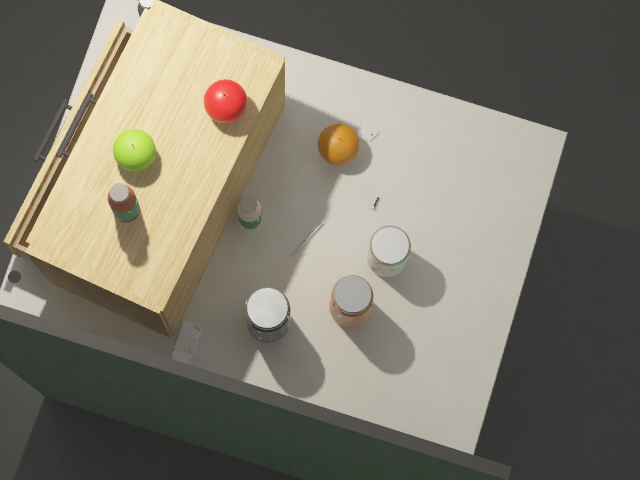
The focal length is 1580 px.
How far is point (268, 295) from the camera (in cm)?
274.8
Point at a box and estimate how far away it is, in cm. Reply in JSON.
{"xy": [187, 342], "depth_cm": 280.8}
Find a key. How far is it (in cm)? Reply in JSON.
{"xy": [367, 130], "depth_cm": 296.7}
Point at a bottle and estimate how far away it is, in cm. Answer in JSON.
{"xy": [123, 202], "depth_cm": 254.6}
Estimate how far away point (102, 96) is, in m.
2.705
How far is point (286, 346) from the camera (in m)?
2.881
